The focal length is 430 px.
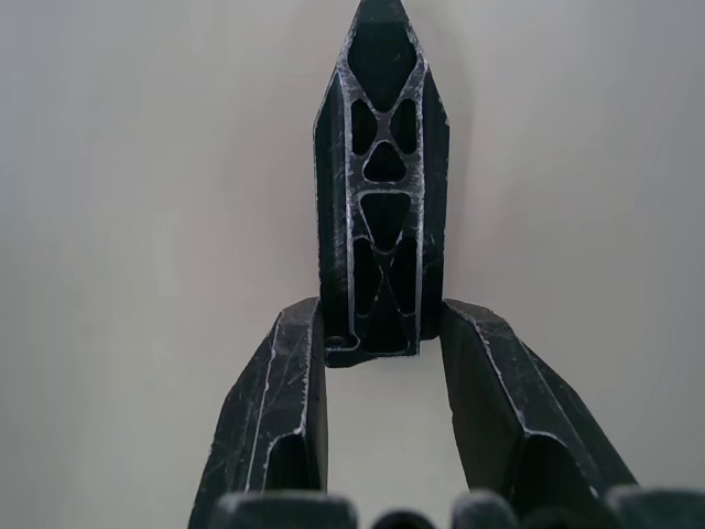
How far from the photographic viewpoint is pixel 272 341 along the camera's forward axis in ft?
0.24

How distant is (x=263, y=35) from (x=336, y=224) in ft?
0.17

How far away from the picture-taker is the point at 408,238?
0.286 feet

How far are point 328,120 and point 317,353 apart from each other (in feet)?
0.14

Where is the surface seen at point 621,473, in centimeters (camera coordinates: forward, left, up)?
(5.7, -3.5, -2.8)

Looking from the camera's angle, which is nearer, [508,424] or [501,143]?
[508,424]

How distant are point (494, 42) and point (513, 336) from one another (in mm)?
64

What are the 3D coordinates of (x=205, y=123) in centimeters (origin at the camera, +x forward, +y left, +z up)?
(10.7, 3.8, 3.3)

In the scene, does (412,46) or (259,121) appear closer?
(412,46)

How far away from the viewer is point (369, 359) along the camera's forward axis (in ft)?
0.30

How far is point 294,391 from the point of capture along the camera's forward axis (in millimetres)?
63

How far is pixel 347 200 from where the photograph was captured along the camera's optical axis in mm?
85

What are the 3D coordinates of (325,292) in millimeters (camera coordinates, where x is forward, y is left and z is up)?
(89, 7, -7)

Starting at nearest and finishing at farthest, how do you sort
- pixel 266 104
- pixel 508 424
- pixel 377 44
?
pixel 508 424 < pixel 377 44 < pixel 266 104

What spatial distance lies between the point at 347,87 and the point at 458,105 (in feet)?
0.09

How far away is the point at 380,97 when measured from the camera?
8.3 cm

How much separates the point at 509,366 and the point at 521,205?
42 millimetres

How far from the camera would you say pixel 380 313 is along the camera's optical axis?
89 millimetres

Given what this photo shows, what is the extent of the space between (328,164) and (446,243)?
3.2 cm

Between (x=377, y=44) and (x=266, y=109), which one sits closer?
(x=377, y=44)

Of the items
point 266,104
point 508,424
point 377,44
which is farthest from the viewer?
point 266,104

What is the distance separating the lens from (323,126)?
0.275 feet

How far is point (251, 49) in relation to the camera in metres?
0.10
